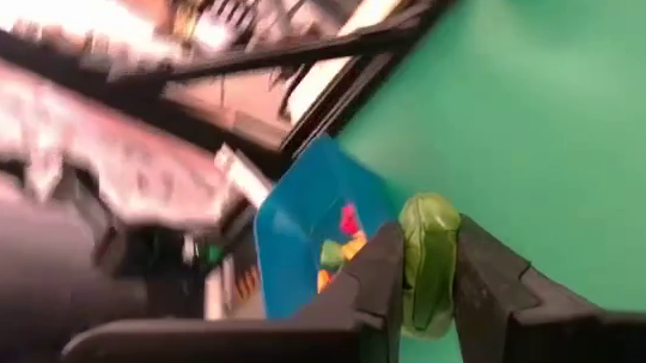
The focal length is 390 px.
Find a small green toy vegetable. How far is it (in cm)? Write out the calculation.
Pixel: (420, 261)
Edges: (430, 193), (430, 339)
Span in pixels = 339 - 193 = 146 px
Actual span ≈ 3.5 cm
Distance = focal length * actual span / span in pixels = 390 * 3.5 / 146 = 9.3 cm
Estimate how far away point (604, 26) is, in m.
0.281
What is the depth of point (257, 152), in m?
0.480
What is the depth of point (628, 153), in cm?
23.8
